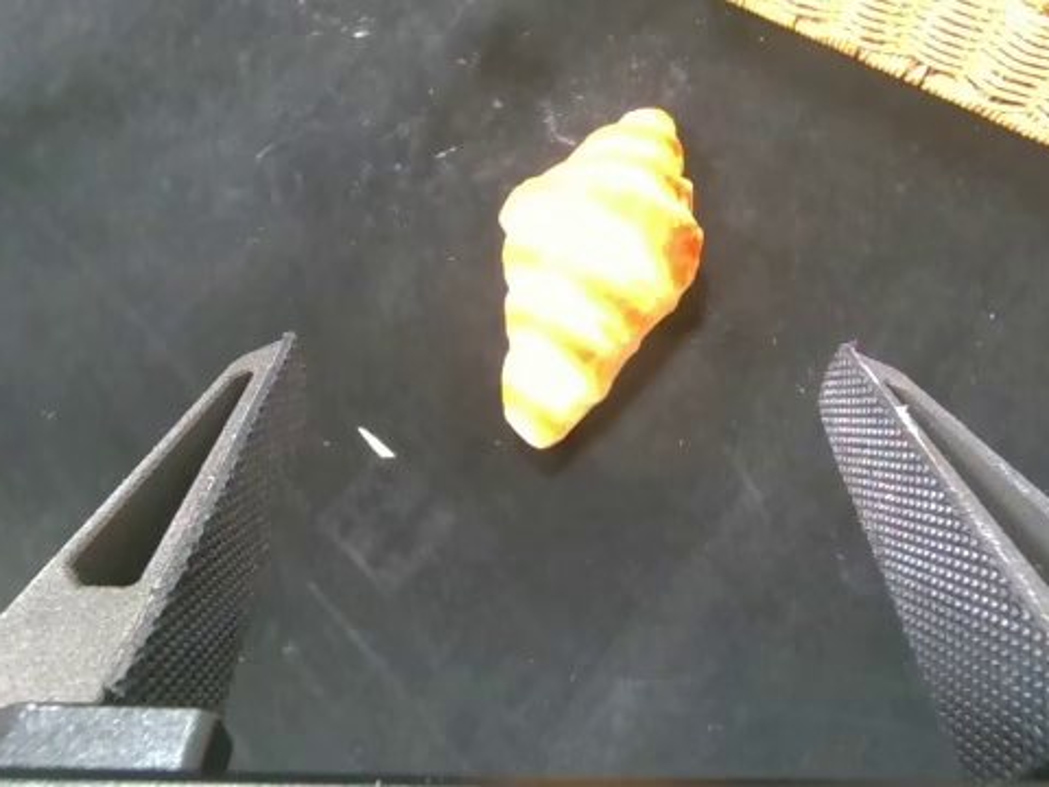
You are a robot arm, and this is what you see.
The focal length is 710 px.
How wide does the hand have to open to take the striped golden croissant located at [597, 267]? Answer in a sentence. A grasp on the striped golden croissant located at [597, 267] requires a jaw opening of about 7.7 centimetres.
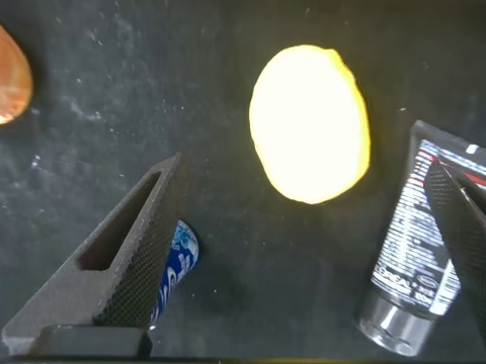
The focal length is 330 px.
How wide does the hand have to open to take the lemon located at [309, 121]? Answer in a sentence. A grasp on the lemon located at [309, 121] requires a jaw opening of about 5.7 centimetres.
